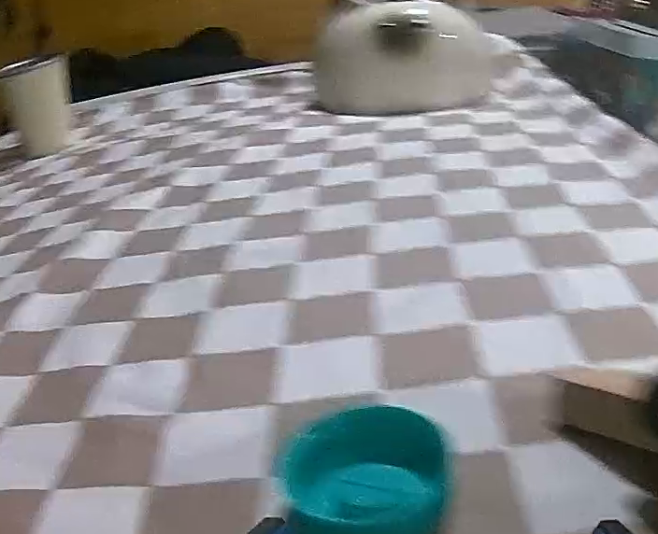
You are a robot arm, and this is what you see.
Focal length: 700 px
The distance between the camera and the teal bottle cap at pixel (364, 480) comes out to 20cm.
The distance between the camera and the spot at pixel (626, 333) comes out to 26cm.
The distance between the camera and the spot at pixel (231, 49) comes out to 151cm.
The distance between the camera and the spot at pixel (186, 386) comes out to 27cm.
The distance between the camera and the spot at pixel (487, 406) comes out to 23cm.
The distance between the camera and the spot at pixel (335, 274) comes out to 34cm.
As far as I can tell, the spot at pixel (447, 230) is 38cm from the camera.
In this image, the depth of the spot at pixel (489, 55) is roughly 65cm.
